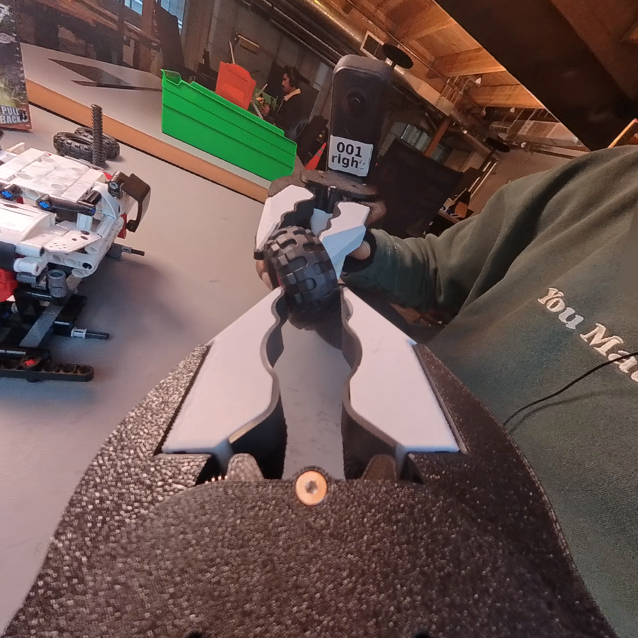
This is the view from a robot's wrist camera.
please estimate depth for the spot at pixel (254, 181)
59.1 centimetres

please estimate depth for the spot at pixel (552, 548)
4.8 centimetres

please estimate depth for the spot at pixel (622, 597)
15.2 centimetres

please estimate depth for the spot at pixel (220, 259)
35.7 centimetres

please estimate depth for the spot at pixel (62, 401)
15.9 centimetres

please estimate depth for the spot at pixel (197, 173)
56.0 centimetres

